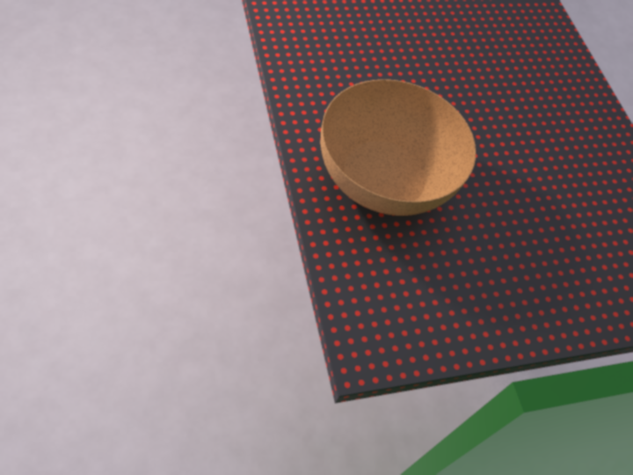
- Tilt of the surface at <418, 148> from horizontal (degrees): 38
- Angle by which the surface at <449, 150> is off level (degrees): 58
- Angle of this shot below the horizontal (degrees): 57
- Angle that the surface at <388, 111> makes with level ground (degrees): 57
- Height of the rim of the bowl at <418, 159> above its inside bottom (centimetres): 9.5
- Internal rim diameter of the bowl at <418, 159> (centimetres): 24.6
